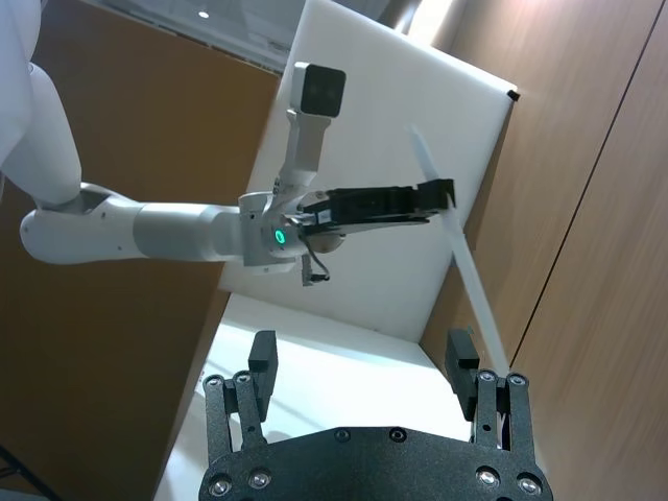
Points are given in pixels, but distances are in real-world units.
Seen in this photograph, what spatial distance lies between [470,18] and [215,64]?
97.4 cm

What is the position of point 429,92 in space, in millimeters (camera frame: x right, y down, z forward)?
(214, -362, 933)

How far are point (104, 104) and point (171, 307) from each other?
47.0cm

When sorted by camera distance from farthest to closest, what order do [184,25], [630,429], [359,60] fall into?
[184,25], [359,60], [630,429]

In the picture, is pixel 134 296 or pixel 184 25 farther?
pixel 184 25

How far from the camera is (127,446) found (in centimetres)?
105.0

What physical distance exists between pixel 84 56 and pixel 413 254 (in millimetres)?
841

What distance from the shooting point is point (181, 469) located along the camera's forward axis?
42.9cm

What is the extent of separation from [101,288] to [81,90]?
0.438 meters

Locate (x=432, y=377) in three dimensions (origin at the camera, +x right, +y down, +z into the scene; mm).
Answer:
(202, 265, 856)

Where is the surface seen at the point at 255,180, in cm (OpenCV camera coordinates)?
(-18.2, -16.0, 92.5)

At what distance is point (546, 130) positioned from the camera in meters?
0.807

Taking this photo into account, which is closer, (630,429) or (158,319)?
(630,429)

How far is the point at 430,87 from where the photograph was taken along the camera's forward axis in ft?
3.056

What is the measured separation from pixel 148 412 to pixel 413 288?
739 millimetres

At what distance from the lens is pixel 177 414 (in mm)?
1031

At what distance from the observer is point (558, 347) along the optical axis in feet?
2.058

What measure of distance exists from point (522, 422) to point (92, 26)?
40.84 inches

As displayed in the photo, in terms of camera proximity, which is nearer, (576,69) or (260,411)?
(260,411)

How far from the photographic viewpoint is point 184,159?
90.8 cm

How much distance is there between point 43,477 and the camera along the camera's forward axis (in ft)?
3.458

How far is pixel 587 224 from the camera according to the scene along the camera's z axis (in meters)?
0.641

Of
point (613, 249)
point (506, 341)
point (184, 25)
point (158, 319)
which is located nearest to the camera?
point (613, 249)
